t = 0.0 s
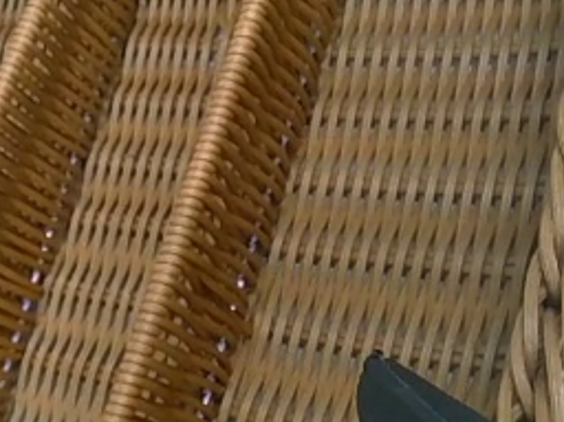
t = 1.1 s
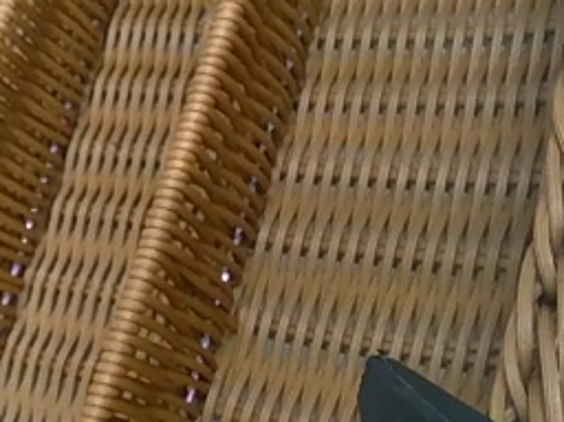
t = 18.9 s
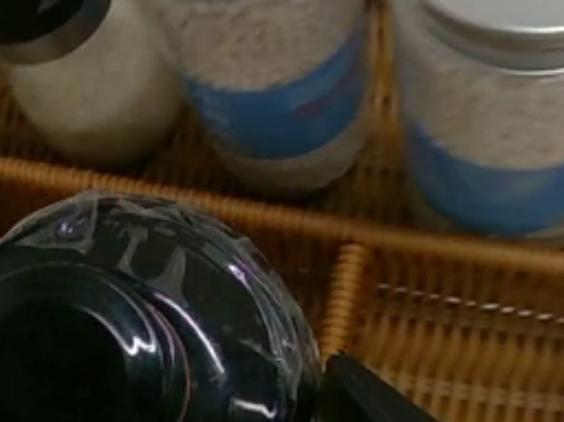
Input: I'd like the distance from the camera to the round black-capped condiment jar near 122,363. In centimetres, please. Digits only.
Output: 10.3
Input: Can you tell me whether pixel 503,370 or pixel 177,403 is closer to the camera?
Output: pixel 177,403
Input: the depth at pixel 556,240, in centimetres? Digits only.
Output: 27.3
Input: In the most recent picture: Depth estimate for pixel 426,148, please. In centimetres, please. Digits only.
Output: 23.1
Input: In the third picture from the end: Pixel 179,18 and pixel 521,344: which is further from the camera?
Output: pixel 179,18
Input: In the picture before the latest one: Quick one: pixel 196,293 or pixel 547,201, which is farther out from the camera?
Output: pixel 196,293
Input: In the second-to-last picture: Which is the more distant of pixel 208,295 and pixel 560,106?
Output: pixel 208,295
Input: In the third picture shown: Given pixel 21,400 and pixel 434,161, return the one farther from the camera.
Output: pixel 434,161
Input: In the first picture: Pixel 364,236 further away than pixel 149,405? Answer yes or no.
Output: Yes
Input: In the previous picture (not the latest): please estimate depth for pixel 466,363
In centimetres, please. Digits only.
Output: 23.5
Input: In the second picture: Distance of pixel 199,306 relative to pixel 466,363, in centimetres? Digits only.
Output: 7.3
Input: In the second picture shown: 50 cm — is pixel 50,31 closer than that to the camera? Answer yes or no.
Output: Yes
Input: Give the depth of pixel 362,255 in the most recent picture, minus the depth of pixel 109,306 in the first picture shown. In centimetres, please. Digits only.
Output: -3.9
